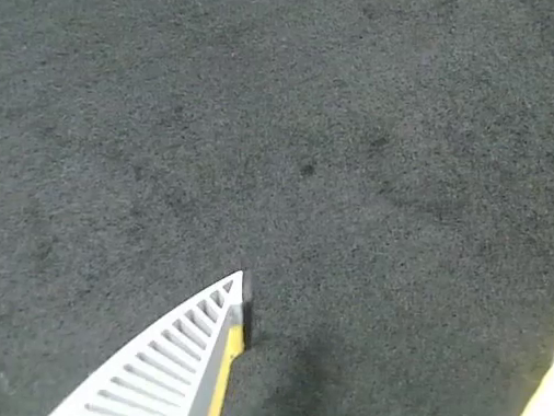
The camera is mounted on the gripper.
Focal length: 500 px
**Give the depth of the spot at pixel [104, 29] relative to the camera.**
Its depth is about 195 mm.

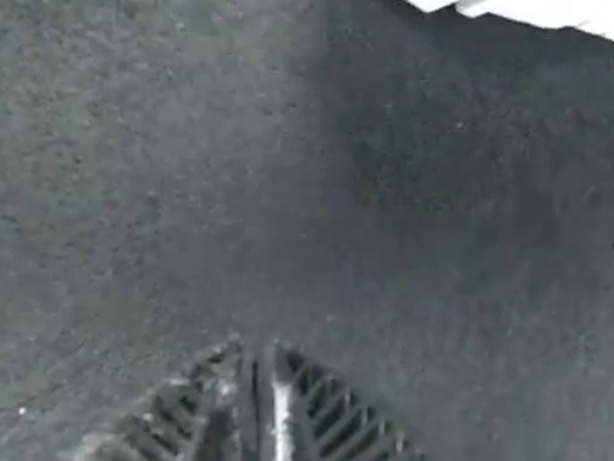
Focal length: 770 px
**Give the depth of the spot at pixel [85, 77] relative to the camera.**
Its depth is about 137 mm.

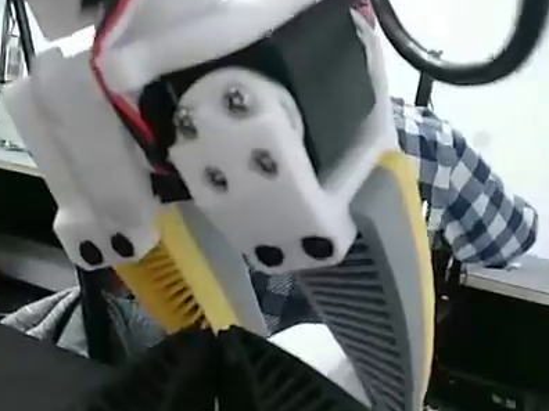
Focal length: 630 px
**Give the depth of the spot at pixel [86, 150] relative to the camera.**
Its depth is about 118 mm.

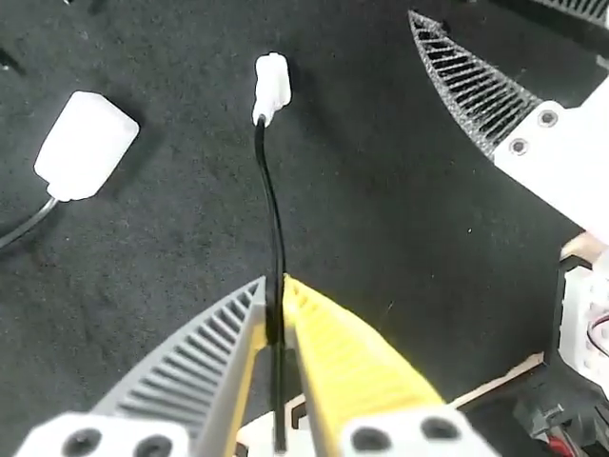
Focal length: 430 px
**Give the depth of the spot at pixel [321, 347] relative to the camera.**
Its depth is about 100 mm.

